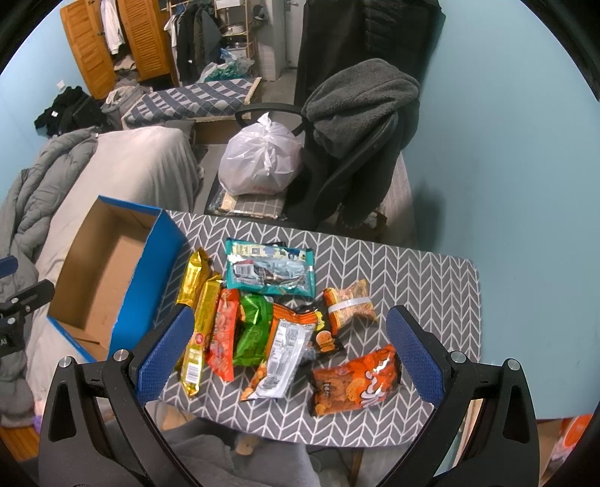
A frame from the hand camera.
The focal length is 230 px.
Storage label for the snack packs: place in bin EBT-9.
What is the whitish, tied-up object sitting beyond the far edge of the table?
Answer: It is a knotted plastic bag with something inside.
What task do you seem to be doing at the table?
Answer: Packing snacks into a box
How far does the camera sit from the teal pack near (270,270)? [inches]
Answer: Approx. 15.2 inches
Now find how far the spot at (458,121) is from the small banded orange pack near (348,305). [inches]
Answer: Approx. 24.6 inches
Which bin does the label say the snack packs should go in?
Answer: Bin EBT-9
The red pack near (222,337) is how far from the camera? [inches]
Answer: Approx. 12.1 inches
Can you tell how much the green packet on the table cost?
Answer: No, I can't tell its price from the photo.
